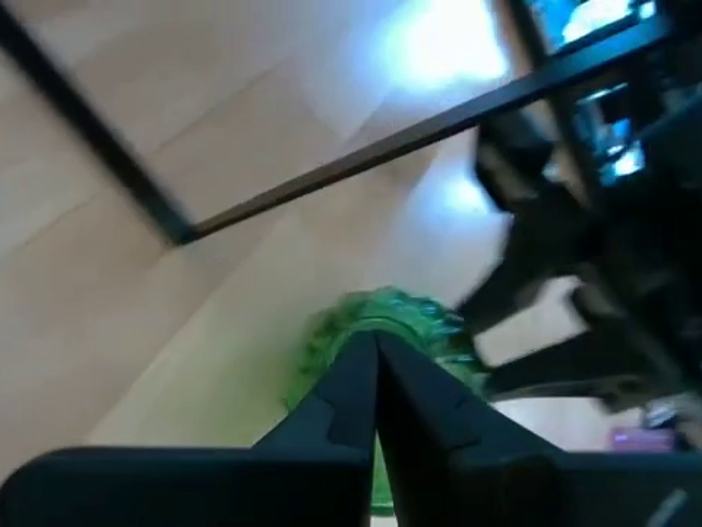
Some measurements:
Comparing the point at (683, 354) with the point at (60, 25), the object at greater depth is the point at (683, 354).
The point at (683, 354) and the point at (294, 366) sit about thirteen centimetres from each other.
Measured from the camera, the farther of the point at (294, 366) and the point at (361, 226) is the point at (361, 226).
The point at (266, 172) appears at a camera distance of eighteen centimetres.
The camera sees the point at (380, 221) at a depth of twenty-three centimetres.
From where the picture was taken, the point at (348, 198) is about twenty-two centimetres away.
